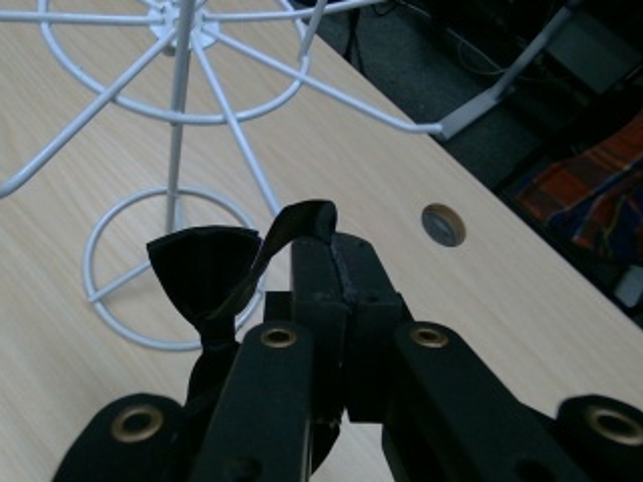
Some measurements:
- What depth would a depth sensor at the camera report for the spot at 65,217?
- 32.1 cm
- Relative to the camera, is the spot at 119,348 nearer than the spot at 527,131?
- Yes
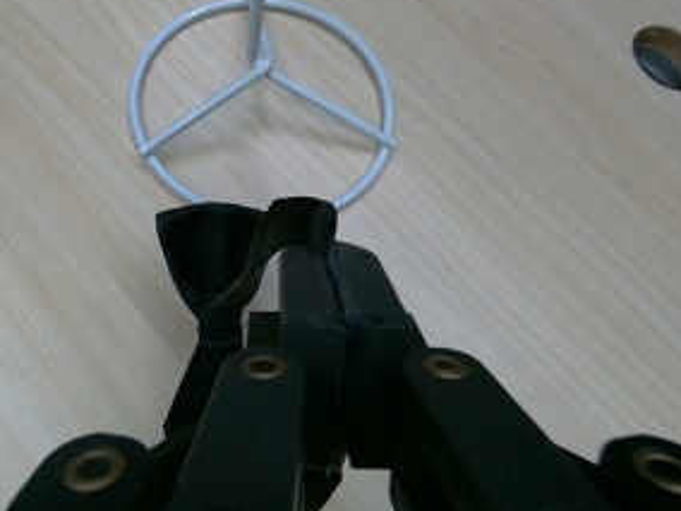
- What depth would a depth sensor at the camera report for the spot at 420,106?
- 29.4 cm
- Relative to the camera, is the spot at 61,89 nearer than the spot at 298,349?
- No
